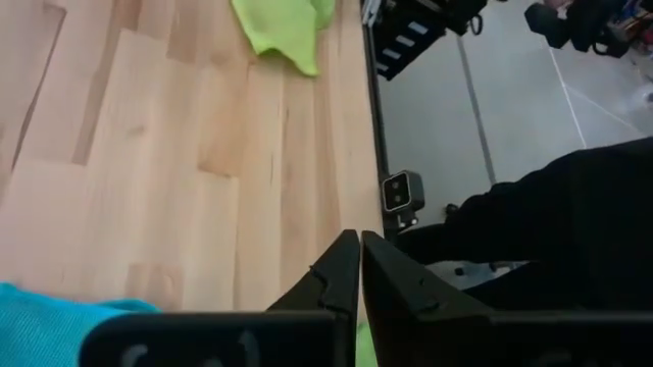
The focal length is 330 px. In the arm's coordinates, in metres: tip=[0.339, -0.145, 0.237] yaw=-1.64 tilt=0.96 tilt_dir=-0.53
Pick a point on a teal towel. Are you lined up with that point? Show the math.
Teal towel: at (46, 324)
Going straight down, the gripper lands at: (199, 312)
Offset right in the image: about -0.100 m
Offset up in the image: about -0.014 m
Image right, in the arm's axes = (cos(yaw), sin(yaw)) = (cos(-1.64), sin(-1.64)) = (-0.069, -0.998)
Image up, in the arm's axes = (-sin(yaw), cos(yaw)) = (0.998, -0.069)
Move = offset right * image right + offset up * image up = -0.100 * (-0.069, -0.998) + (-0.014) * (0.998, -0.069) = (-0.007, 0.101) m
Target = tip + move = (0.339, -0.145) + (-0.007, 0.101) = (0.332, -0.044) m
Distance to move = sqrt((-0.007)^2 + 0.101^2) = 0.101 m
Lined up (within 0.02 m)? 0.101 >= 0.02, so no
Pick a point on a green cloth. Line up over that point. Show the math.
Green cloth: at (282, 23)
Going straight down, the gripper lands at: (199, 312)
Offset right in the image: about 0.040 m
Offset up in the image: about 0.369 m
Image right, in the arm's axes = (cos(yaw), sin(yaw)) = (cos(-1.64), sin(-1.64)) = (-0.069, -0.998)
Image up, in the arm's axes = (-sin(yaw), cos(yaw)) = (0.998, -0.069)
Move = offset right * image right + offset up * image up = 0.040 * (-0.069, -0.998) + 0.369 * (0.998, -0.069) = (0.366, -0.065) m
Target = tip + move = (0.339, -0.145) + (0.366, -0.065) = (0.705, -0.210) m
Distance to move = sqrt(0.366^2 + (-0.065)^2) = 0.372 m
Lined up before moving (within 0.02 m)? 0.372 >= 0.02, so no
